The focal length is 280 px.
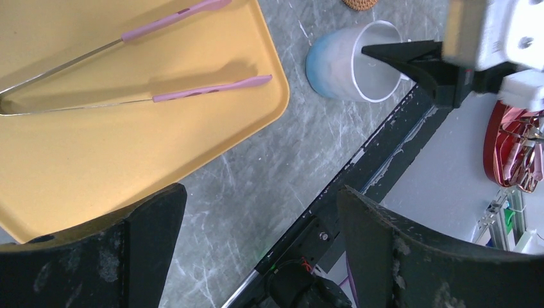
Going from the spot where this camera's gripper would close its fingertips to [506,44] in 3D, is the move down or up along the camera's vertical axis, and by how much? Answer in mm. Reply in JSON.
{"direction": "up", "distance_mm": 71}

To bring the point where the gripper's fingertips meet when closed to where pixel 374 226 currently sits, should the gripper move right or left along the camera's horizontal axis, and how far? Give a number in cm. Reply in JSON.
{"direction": "right", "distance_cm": 4.1}

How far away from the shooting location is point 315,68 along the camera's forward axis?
34.0 centimetres

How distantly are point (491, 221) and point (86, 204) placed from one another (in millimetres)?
961

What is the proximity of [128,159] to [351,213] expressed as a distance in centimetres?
24.0

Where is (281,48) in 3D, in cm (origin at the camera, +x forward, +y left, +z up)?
(34.1, -1.2, 13.2)

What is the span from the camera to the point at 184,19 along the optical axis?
27.7 centimetres

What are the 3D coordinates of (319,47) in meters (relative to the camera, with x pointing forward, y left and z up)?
(0.335, -0.059, 0.132)

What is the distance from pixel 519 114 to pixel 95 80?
86.7 cm

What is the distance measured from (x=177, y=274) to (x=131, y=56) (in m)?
0.252

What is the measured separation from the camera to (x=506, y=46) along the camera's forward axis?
13.3cm

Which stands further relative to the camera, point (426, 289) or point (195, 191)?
point (195, 191)

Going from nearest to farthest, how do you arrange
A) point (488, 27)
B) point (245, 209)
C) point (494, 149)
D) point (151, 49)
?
point (488, 27), point (151, 49), point (245, 209), point (494, 149)

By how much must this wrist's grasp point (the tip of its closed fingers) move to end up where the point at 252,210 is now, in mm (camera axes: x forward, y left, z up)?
(221, 19, -56)

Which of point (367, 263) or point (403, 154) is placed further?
point (403, 154)

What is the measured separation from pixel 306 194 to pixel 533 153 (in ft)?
2.310

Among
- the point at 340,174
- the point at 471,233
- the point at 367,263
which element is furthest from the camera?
the point at 471,233

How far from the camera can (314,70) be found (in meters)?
0.345

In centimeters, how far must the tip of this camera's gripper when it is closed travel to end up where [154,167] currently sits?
18.6

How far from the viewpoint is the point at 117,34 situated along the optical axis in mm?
251

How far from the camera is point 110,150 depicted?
0.269 m

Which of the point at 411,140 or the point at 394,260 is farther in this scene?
the point at 411,140

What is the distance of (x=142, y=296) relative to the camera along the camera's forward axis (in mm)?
100

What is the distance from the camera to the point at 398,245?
7.8cm

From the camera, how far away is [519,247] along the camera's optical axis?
0.879m

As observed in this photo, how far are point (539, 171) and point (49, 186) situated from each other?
3.443 ft

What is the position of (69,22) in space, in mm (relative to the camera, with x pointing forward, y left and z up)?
(232, 171, 113)
